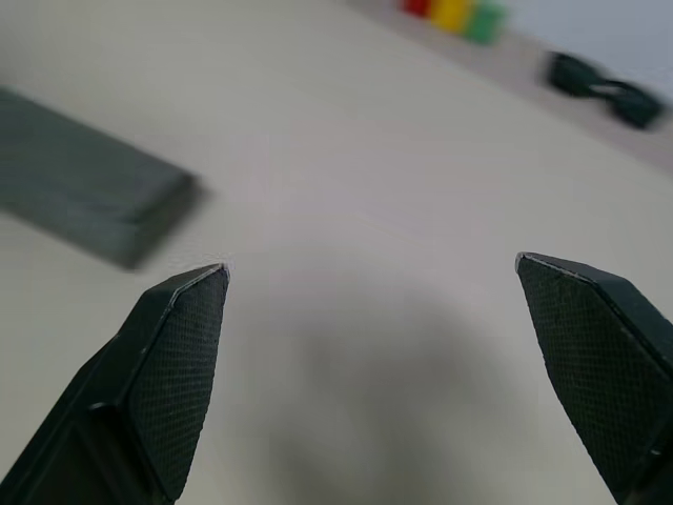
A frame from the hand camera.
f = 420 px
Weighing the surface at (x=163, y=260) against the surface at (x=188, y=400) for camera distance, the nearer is the surface at (x=188, y=400).
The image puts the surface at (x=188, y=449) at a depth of 7.4 cm.
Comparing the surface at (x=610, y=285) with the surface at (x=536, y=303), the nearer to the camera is the surface at (x=610, y=285).
